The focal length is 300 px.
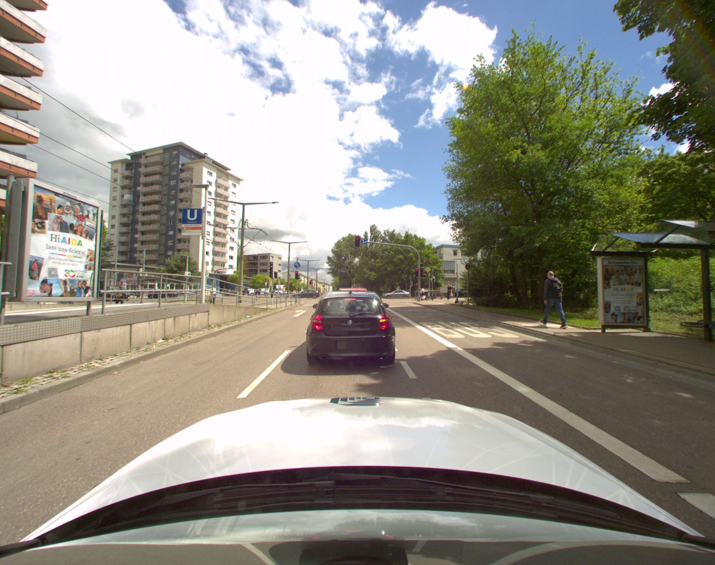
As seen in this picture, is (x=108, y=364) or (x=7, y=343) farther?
(x=108, y=364)

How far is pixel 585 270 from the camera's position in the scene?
13.3 metres

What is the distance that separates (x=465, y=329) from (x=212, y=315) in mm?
8757

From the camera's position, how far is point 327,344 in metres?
5.38

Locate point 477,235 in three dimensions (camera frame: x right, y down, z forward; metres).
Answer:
(5.86, -2.28, 15.01)

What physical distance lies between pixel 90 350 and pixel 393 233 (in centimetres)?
6853

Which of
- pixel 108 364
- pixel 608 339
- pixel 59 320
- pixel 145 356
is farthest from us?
pixel 608 339

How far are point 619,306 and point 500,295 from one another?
50.7 feet

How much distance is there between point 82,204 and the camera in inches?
215

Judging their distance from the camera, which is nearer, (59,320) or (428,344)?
(59,320)

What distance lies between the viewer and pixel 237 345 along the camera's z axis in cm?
779

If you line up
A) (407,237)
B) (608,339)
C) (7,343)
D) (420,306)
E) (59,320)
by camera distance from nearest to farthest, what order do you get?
(7,343) < (59,320) < (608,339) < (420,306) < (407,237)

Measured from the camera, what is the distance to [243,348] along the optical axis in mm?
7424

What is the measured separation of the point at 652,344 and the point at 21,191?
1229 cm

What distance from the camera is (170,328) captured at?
26.3 feet

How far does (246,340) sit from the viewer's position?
8.54 metres

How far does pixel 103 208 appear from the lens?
5940 millimetres

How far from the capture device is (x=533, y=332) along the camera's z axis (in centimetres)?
937

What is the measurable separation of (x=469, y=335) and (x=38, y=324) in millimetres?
9511

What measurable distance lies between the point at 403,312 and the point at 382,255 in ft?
141

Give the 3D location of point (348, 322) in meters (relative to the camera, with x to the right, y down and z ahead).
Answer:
(-0.17, 0.69, 5.36)

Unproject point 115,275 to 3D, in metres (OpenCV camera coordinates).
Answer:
(-5.17, -0.15, 6.36)

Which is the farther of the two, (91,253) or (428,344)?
(428,344)
